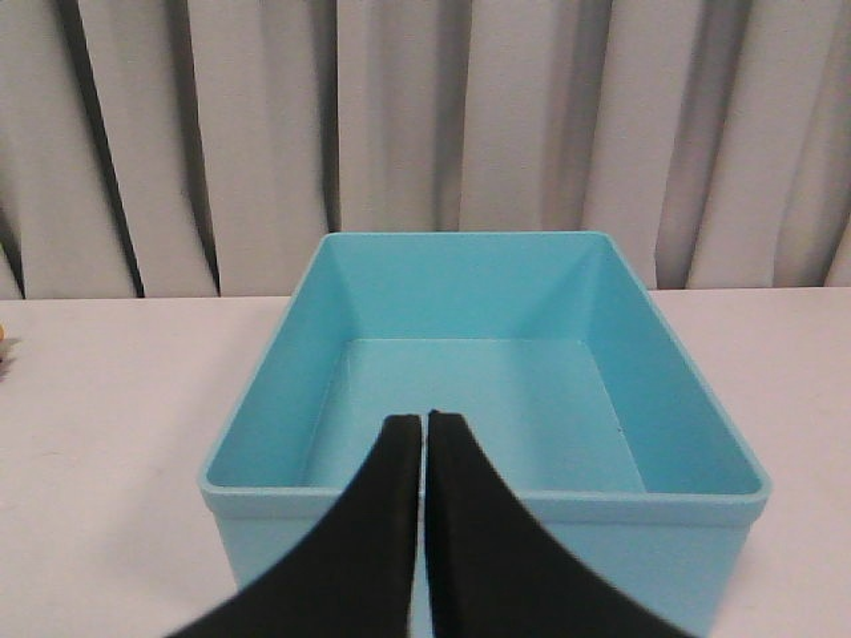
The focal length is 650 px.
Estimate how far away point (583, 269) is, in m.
0.55
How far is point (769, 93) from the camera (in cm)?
58.5
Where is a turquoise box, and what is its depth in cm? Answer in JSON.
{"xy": [466, 285], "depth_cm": 56.2}
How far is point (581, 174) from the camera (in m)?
0.65
